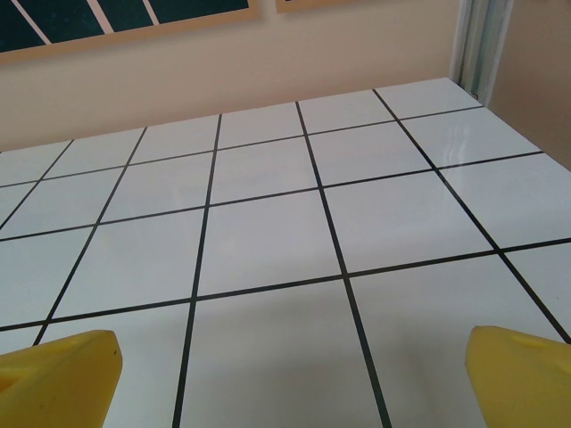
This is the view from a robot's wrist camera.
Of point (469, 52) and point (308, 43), point (308, 43) is higher.
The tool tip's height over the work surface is 9.3 centimetres.
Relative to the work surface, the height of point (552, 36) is 5.8 centimetres.
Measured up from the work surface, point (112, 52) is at 9.1 centimetres.
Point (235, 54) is 6.4 centimetres above the work surface.
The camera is 17.9 centimetres above the work surface.
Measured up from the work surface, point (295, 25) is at 8.4 centimetres.
